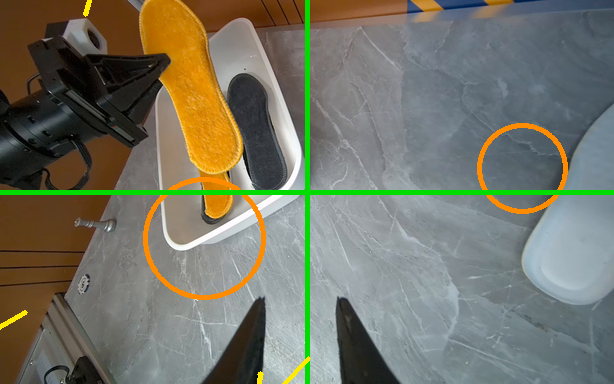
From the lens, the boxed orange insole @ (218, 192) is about 0.361 meters away.
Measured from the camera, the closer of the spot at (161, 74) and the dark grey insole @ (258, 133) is the spot at (161, 74).
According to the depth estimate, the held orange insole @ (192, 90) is 0.254 meters from the camera.
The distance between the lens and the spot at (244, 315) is 0.323 meters.
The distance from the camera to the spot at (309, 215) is 0.320 meters.
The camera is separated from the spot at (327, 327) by 0.272 meters.
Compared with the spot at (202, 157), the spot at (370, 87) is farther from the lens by 0.086 meters.
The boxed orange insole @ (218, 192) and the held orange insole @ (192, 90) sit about 0.157 meters from each other.
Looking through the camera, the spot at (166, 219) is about 0.338 meters away.
